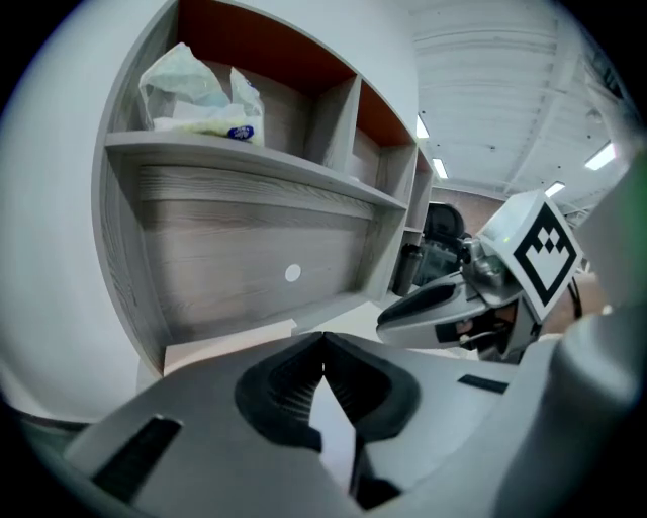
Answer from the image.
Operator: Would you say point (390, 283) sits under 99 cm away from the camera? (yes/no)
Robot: yes
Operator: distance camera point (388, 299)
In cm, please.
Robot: 55.4 cm
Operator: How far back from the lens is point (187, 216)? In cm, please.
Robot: 20.0 cm
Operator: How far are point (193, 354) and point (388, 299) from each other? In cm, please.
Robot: 59.3 cm
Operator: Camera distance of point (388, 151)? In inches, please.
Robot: 17.3 in
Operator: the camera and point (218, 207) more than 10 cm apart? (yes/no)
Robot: yes
